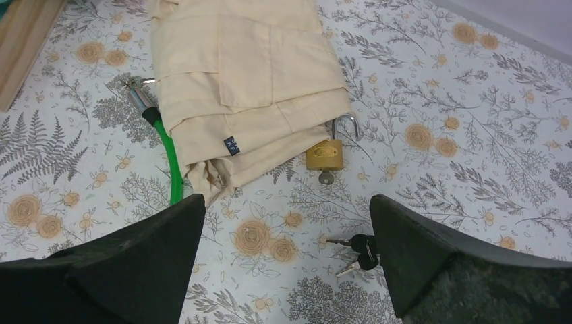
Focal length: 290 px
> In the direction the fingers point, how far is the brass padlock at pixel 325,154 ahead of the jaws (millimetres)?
172 mm more.
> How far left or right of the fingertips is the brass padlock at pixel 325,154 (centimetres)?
Something like 4.8 cm to the right.
